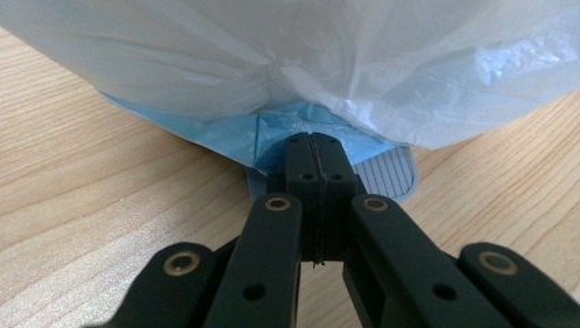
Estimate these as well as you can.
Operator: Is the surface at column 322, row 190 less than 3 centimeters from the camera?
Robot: no
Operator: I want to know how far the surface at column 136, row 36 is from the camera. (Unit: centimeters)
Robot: 6.4 centimeters
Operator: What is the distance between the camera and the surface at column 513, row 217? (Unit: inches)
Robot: 5.1 inches
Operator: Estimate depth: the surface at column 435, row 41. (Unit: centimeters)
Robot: 7.2 centimeters
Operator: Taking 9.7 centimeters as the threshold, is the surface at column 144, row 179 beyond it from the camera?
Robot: yes
